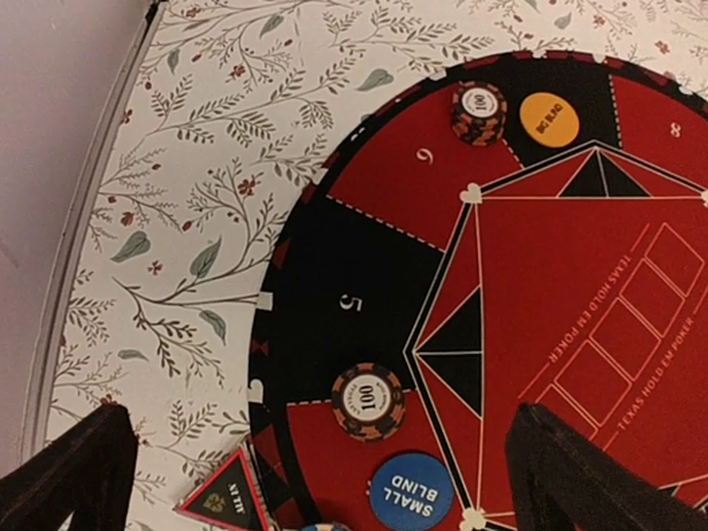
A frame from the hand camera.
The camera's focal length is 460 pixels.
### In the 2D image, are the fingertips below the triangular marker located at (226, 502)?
Nope.

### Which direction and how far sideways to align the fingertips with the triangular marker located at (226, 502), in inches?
Left 2.2 inches.

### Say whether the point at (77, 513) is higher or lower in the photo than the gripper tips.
Lower.

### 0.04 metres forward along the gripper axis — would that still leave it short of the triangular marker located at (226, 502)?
Yep.

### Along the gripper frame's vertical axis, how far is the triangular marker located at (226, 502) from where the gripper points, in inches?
Down 6.6 inches.

